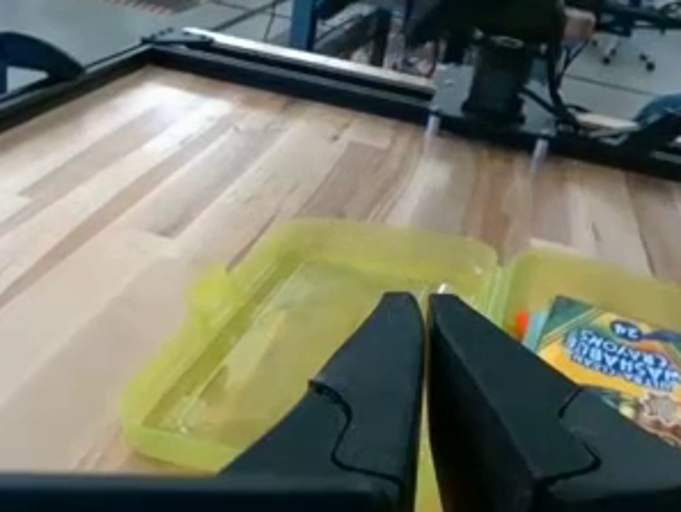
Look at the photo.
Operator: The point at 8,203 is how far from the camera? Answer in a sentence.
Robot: Measured from the camera, the point at 8,203 is 0.472 metres away.
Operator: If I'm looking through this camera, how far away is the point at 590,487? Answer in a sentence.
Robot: In camera coordinates, the point at 590,487 has a depth of 0.056 metres.
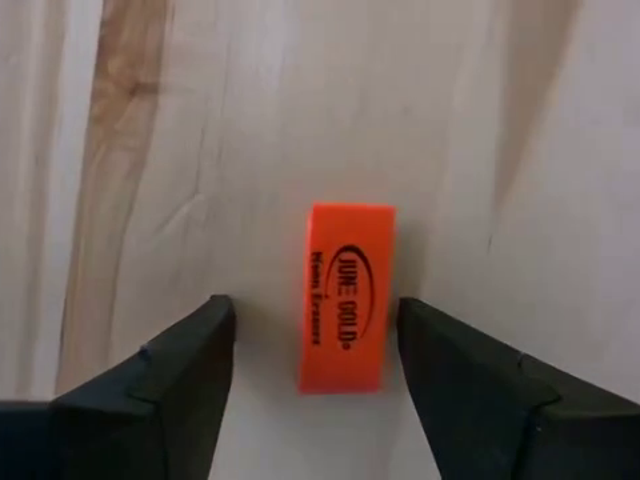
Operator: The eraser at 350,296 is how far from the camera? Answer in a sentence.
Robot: Measured from the camera, the eraser at 350,296 is 0.105 metres away.
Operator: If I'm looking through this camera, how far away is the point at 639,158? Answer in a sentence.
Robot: In camera coordinates, the point at 639,158 has a depth of 0.129 metres.
